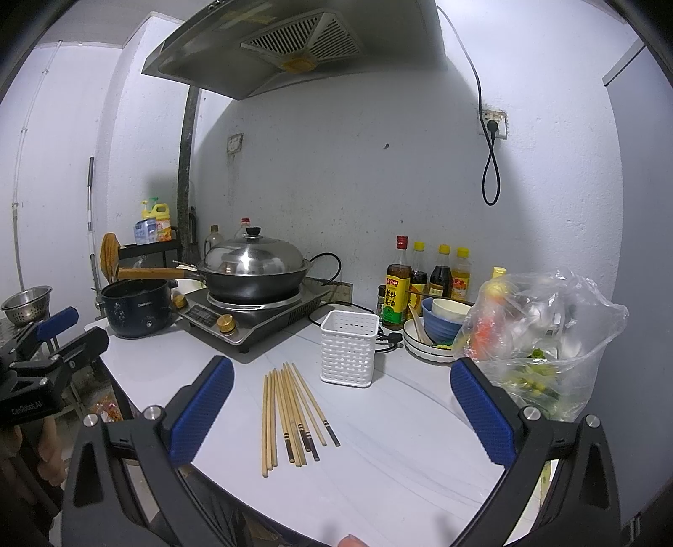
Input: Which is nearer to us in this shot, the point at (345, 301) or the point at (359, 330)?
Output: the point at (359, 330)
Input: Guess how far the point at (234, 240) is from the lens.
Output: approximately 66.7cm
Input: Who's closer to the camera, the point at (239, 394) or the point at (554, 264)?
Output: the point at (239, 394)
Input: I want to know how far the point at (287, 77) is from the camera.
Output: approximately 78.0cm
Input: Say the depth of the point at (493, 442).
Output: approximately 6.6cm
